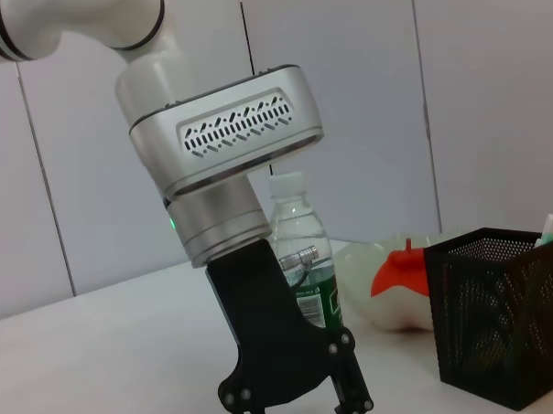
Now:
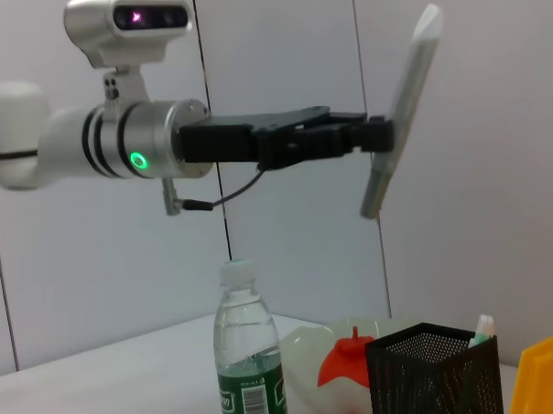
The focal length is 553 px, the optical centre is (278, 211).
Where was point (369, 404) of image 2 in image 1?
[427, 309]
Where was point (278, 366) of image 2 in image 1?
[332, 277]
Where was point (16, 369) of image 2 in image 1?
[74, 295]
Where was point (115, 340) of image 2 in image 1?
[166, 265]
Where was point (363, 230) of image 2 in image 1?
[411, 145]
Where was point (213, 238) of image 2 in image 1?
hidden
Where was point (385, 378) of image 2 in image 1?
[446, 282]
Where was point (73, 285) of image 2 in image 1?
[122, 213]
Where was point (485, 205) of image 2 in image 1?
[547, 107]
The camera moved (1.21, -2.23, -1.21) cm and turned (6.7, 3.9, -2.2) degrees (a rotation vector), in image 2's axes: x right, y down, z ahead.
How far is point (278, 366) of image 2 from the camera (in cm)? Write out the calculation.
In image 1: (332, 277)
Lens distortion: small
With the camera's turn undone = (332, 277) rotated by (-6.7, -3.9, 2.2) degrees = (291, 345)
Disparity in y = 345 - 366 = -21 px
Pixels from centre = 345 - 211 = 134 px
Depth = (focal length * move down - pixels from centre * move ahead) / disparity = (553 * (-2.23) - 134 * (-1.21)) / (-21) = (-1233.19 - (-162.14)) / (-21) = -1071.05 / (-21) = 51.0 cm
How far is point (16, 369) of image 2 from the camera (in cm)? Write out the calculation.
In image 1: (74, 295)
Lens distortion: small
With the camera's turn undone = (74, 295) rotated by (-6.7, -3.9, 2.2) degrees = (20, 357)
Disparity in y = 357 - 369 = -12 px
Pixels from centre = 357 - 211 = 146 px
Depth = (focal length * move down - pixels from centre * move ahead) / disparity = (553 * (-2.23) - 146 * (-1.21)) / (-12) = (-1233.19 - (-176.66)) / (-12) = -1056.53 / (-12) = 88.0 cm
